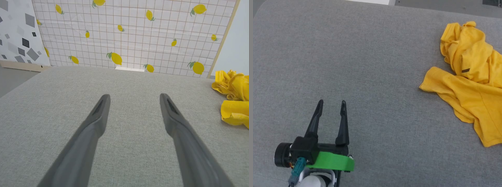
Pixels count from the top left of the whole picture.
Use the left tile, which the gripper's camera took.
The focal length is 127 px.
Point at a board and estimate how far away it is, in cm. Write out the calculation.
Location: (133, 34)
Endpoints: (42, 38), (225, 38)
Span in pixels = 225 - 42 = 183 px
Physical span ≈ 123.9 cm
Depth = focal length × physical span / span in pixels = 127 × 123.9 / 183 = 86.0 cm
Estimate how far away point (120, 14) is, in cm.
76.3
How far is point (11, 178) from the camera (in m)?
0.154
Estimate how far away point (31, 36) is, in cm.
91.4
